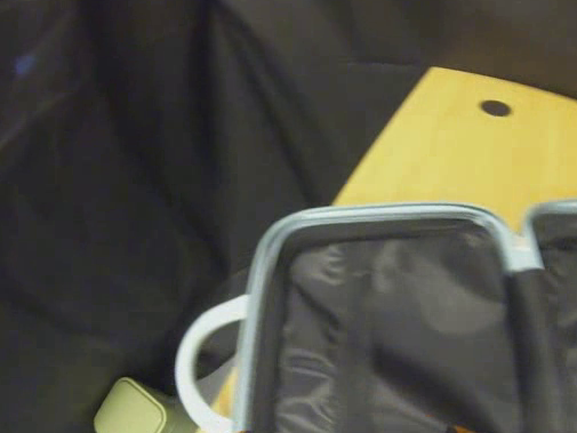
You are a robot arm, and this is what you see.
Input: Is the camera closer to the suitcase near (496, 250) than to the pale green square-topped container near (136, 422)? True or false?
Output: True
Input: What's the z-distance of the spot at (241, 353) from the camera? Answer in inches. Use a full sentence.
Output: Measured from the camera, the spot at (241, 353) is 9.9 in away.
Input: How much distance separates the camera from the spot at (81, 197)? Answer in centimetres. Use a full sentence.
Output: The depth of the spot at (81, 197) is 55.1 cm.
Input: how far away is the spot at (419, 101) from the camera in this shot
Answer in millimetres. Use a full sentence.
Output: The distance from the camera to the spot at (419, 101) is 558 mm.
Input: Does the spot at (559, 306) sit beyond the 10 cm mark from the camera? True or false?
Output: True
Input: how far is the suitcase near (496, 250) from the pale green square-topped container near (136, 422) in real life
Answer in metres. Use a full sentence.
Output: The segment joining the pale green square-topped container near (136, 422) and the suitcase near (496, 250) has a length of 0.872 m.
